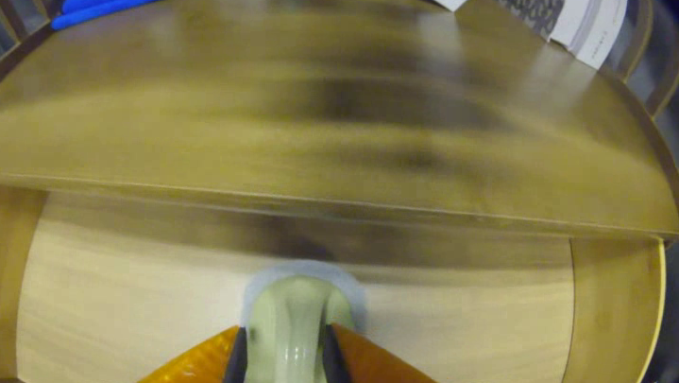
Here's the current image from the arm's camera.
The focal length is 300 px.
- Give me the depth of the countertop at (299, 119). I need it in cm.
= 10.4
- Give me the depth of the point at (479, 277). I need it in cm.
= 21.3
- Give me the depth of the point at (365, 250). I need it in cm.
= 20.9
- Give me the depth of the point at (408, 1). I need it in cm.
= 18.7
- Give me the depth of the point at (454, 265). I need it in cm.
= 21.4
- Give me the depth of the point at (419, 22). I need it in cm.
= 16.4
